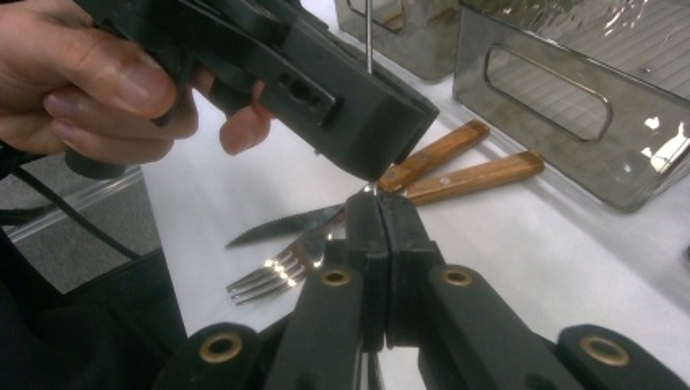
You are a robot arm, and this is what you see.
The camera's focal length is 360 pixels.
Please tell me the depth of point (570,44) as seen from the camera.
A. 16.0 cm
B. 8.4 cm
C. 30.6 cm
C.

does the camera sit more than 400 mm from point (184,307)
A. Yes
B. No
B.

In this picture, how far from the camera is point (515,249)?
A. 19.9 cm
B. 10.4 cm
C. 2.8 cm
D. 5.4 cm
A.

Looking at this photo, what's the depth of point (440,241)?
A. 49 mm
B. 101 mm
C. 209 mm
C.

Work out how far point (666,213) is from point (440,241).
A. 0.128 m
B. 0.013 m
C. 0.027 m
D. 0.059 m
A.

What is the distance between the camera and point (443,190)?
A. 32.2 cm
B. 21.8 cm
B.

